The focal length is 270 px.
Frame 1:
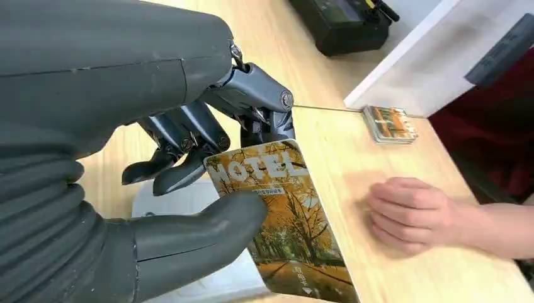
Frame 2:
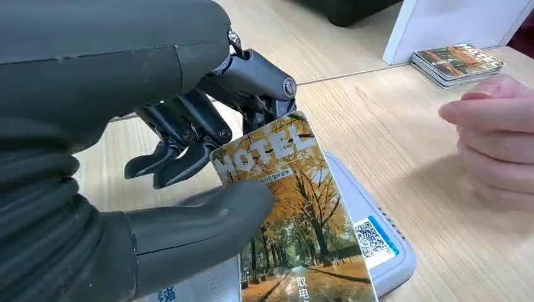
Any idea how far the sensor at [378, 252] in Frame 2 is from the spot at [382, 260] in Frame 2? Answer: Roughly 3 mm in a straight line.
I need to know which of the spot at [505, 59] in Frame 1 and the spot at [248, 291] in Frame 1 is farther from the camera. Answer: My answer is the spot at [505, 59] in Frame 1.
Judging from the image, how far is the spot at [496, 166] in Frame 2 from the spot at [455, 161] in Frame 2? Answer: roughly 48 mm
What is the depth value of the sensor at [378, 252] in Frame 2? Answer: I'd say 113 mm.
